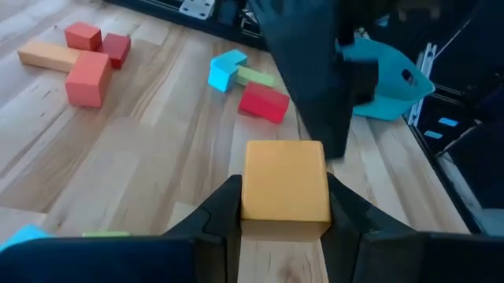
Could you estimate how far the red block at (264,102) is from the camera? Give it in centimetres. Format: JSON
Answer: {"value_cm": 33.3}
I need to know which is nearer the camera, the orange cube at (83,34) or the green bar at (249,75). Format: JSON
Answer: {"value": "orange cube"}
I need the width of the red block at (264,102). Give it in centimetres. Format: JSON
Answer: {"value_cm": 4.0}
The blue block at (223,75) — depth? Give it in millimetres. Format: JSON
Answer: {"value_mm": 350}
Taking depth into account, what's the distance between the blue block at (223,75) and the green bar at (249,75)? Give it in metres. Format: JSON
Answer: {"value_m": 0.052}
